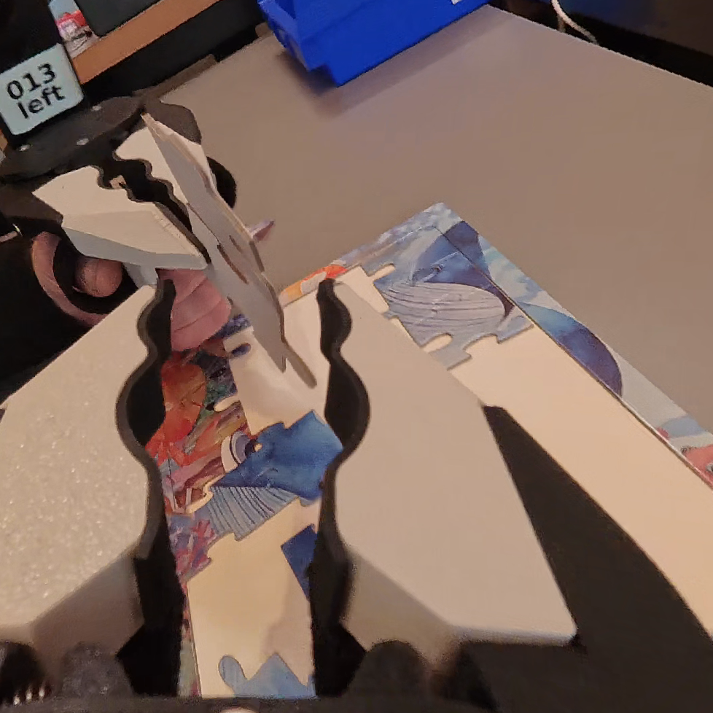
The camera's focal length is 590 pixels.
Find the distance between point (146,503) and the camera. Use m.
0.073m
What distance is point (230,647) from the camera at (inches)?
8.7in
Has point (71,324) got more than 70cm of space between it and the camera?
no
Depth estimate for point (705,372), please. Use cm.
24.2cm
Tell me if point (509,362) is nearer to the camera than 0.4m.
yes
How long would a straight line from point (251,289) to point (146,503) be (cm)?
10.5cm
